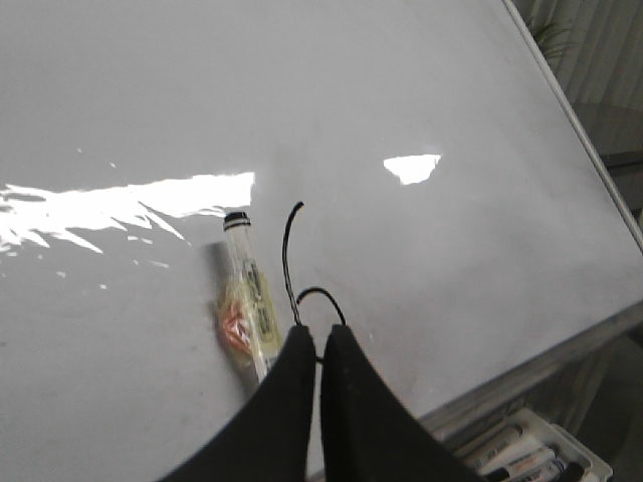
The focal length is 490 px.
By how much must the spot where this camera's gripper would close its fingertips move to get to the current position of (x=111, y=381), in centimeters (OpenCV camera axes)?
(-9.3, 3.8, 10.4)

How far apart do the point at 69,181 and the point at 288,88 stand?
162 mm

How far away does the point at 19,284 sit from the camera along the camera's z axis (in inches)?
8.57

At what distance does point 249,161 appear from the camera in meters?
0.306

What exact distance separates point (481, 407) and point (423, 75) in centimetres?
28.6

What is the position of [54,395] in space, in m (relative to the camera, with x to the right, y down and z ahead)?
(-0.111, 0.072, 0.208)

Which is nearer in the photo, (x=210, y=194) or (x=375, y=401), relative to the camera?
(x=375, y=401)

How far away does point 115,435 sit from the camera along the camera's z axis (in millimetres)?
213

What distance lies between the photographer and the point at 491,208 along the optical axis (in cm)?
43.6

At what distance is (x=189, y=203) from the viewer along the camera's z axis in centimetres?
27.4

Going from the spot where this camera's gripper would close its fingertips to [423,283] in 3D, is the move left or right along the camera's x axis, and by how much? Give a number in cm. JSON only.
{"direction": "right", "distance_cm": 7.0}

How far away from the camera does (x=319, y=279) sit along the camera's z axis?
0.977ft

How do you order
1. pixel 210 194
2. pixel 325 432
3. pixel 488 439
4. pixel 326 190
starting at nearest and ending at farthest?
pixel 325 432
pixel 210 194
pixel 326 190
pixel 488 439

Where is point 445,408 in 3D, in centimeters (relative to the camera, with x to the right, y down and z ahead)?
(7.8, 11.8, 31.5)

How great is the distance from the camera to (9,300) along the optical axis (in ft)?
0.700

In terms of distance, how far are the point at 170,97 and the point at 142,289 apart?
0.119 metres

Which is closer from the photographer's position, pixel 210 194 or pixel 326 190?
pixel 210 194

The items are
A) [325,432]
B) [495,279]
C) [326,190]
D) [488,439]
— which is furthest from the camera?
[488,439]

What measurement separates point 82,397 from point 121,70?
0.177 m

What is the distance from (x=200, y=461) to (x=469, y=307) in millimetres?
315

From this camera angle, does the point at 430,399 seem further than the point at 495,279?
No

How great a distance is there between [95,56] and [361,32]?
0.231m

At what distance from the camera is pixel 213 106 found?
30.9cm

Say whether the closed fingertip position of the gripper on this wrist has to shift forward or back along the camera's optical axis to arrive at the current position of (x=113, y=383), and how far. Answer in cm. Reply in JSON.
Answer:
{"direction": "forward", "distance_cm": 10.4}

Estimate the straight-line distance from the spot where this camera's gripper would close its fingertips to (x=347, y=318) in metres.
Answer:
0.182

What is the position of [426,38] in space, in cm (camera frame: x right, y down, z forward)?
(10.2, -17.8, 48.8)

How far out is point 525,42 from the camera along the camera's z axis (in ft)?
2.002
